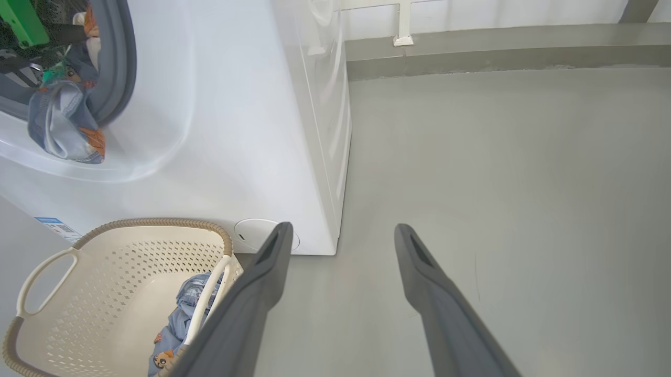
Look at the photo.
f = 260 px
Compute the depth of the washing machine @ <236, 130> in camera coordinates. 26.5 centimeters
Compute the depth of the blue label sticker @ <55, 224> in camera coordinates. 46.6 centimeters
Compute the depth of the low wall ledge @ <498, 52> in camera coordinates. 78.6 centimeters
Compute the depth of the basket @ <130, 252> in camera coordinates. 45.2 centimeters
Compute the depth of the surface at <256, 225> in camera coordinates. 40.1 centimeters
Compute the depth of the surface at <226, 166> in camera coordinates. 30.6 centimeters
